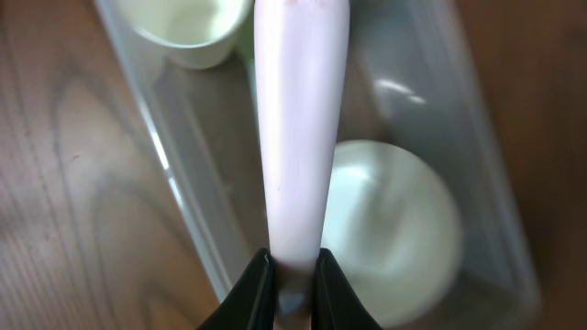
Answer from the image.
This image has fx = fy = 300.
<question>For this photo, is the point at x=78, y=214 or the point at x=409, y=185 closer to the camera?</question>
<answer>the point at x=409, y=185</answer>
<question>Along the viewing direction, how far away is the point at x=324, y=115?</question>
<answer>6.5 cm</answer>
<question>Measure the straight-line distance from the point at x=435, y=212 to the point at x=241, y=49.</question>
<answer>20.1 cm</answer>
